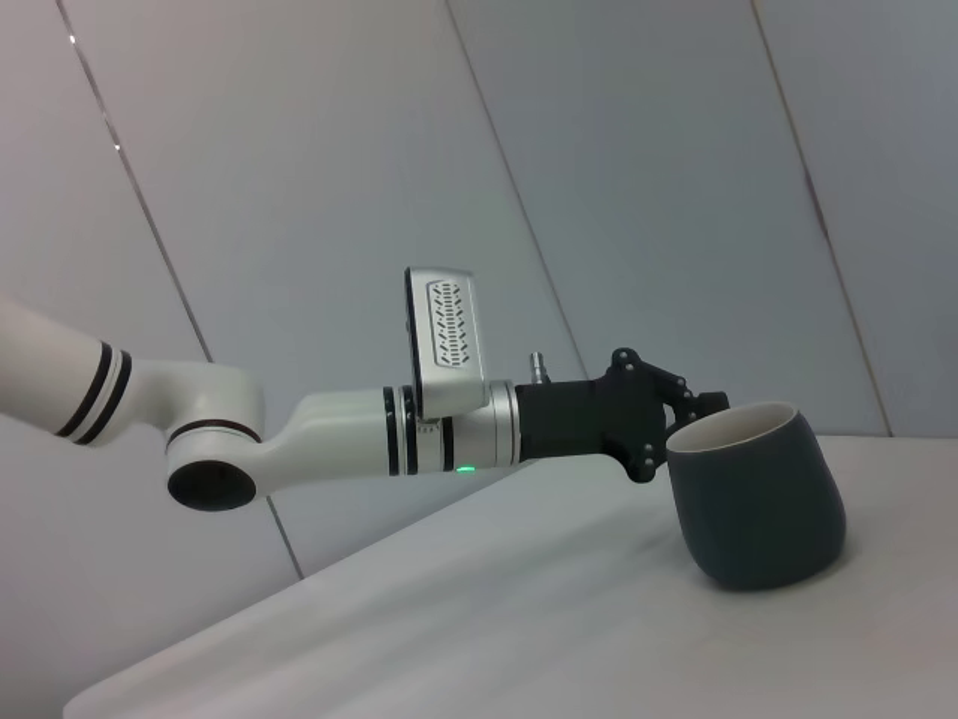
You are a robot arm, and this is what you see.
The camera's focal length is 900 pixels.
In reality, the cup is 89 mm wide.
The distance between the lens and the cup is 507 mm.
